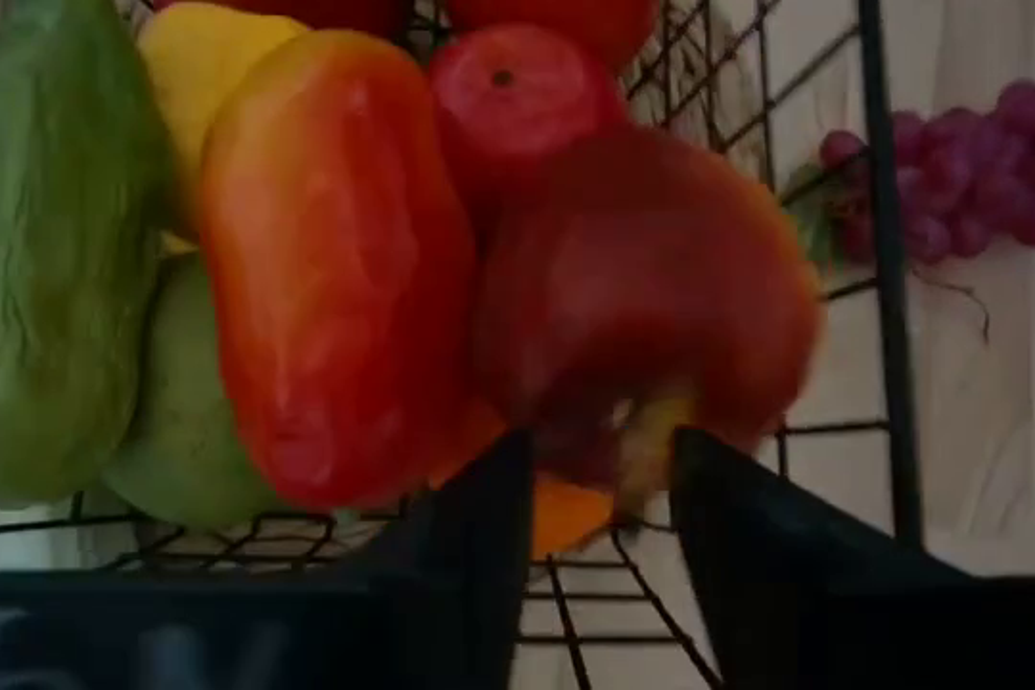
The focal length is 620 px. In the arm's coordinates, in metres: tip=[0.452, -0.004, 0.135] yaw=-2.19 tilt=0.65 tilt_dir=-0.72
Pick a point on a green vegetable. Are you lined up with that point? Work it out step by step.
Green vegetable: pixel (56, 156)
Going straight down, the gripper lands at: (602, 468)
Offset right in the picture ≈ -0.118 m
Offset up in the picture ≈ 0.066 m
Picture right, in the arm's axes = (cos(yaw), sin(yaw)) = (cos(-2.19), sin(-2.19)) = (-0.580, -0.814)
Picture up, in the arm's axes = (-sin(yaw), cos(yaw)) = (0.814, -0.580)
Move = offset right × picture right + offset up × picture up = -0.118 × (-0.580, -0.814) + 0.066 × (0.814, -0.580) = (0.122, 0.058) m
Goal = tip + move = (0.452, -0.004) + (0.122, 0.058) = (0.574, 0.054) m
Distance to move = √(0.122² + 0.058²) = 0.135 m
Lined up (within 0.02 m)? 0.135 ≥ 0.02, so no
